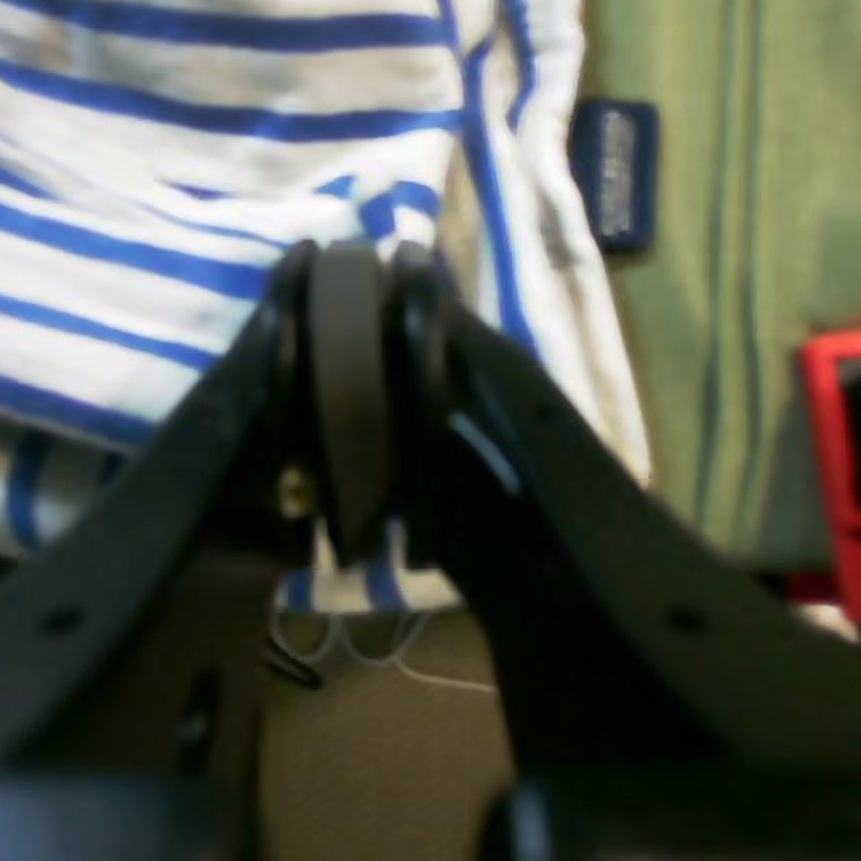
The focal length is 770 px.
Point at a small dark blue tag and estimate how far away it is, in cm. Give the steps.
Location: (615, 176)
Endpoints: (614, 99), (614, 253)
Apparent size = 253 - 99 = 154 px
Real size ≈ 3.4 cm
Distance = focal length × real size / apparent size = 770 × 3.4 / 154 = 17.0 cm
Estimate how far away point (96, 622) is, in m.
0.058
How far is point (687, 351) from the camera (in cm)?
16.2
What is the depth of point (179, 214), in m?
0.156
